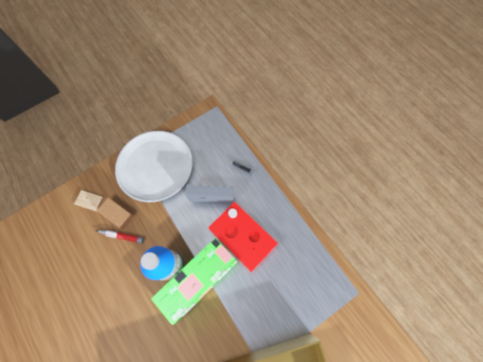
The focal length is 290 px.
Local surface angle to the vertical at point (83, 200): 89 degrees
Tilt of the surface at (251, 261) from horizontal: 0 degrees
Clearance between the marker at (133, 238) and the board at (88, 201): 4.9 centimetres
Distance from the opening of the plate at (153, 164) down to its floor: 1.1 centimetres
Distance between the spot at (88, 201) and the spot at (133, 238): 15.8 centimetres
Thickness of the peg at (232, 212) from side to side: 2.0 centimetres
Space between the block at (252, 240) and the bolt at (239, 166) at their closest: 8.6 centimetres
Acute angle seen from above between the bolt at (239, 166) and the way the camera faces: 60 degrees
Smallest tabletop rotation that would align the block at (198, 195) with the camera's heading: 85 degrees
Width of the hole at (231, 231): 3.2 centimetres
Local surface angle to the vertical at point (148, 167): 90 degrees
